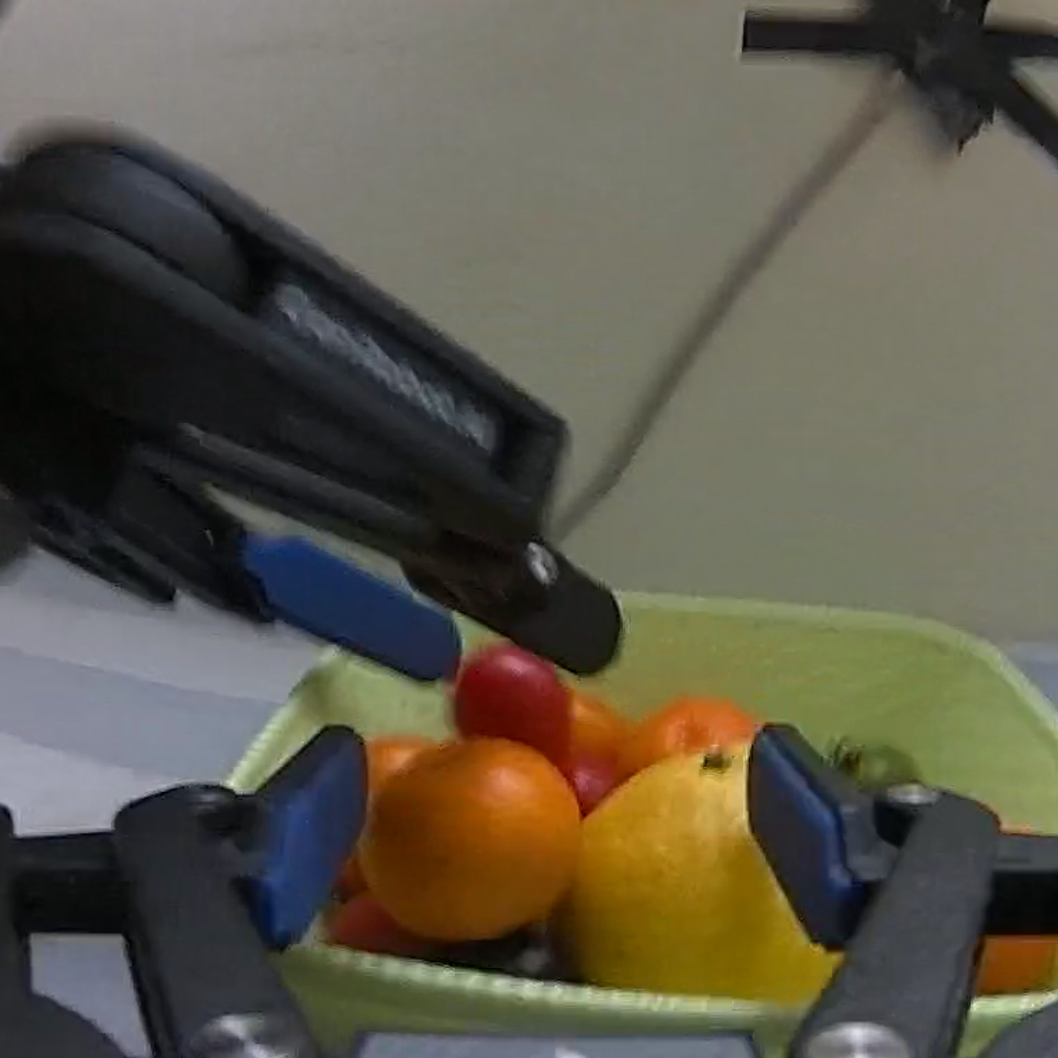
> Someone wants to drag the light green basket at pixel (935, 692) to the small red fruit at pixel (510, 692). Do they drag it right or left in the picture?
left
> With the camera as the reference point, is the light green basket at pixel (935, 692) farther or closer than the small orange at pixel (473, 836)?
farther
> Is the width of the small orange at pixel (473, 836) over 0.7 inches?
yes
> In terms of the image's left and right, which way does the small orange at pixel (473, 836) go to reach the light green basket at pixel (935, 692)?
right
